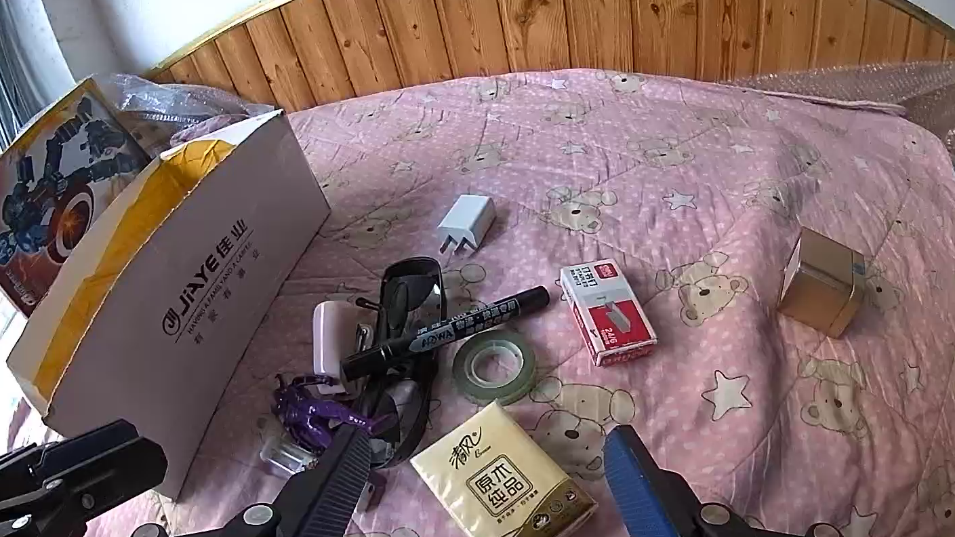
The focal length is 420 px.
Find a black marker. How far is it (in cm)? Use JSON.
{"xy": [371, 362], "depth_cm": 22.2}
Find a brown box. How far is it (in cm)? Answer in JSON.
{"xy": [823, 288], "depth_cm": 19.1}
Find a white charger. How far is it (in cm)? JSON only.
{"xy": [469, 217], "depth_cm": 30.9}
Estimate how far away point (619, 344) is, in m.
0.22
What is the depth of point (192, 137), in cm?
63.6
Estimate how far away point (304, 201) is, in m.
0.34
